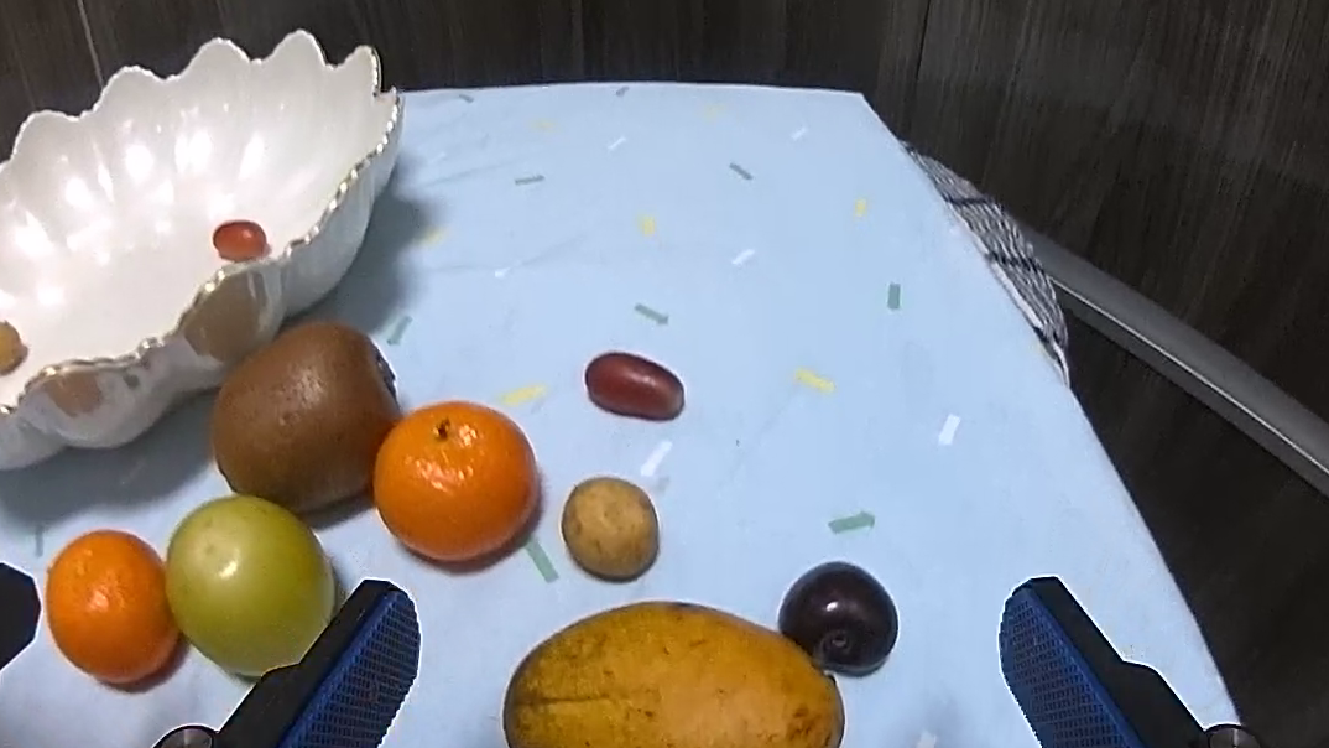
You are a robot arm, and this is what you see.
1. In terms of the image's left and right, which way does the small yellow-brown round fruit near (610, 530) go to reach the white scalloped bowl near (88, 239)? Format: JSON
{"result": "left"}
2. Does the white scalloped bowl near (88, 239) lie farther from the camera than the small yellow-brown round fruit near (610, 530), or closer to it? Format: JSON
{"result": "farther"}
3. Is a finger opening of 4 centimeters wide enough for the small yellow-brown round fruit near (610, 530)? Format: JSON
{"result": true}
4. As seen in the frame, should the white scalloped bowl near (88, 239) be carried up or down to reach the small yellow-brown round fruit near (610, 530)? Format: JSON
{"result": "down"}
